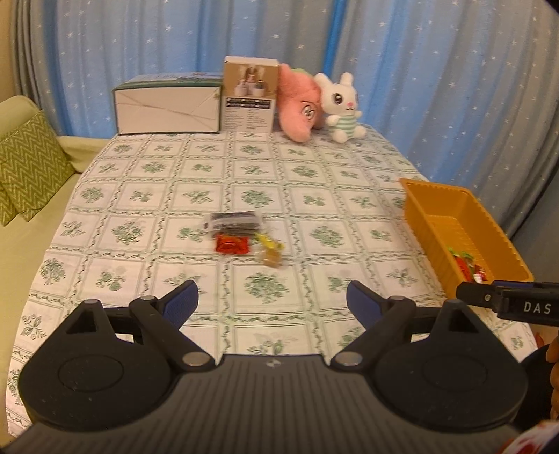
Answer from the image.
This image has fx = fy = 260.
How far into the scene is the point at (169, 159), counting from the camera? It's about 49.8 centimeters away.
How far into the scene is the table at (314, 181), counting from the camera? It's about 49.9 centimeters away.
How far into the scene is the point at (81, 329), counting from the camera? It's about 6.9 centimeters away.
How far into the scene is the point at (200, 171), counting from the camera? It's about 47.8 centimeters away.
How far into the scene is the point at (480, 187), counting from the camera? It's about 95.4 centimeters away.
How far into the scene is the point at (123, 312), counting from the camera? It's about 8.4 centimeters away.
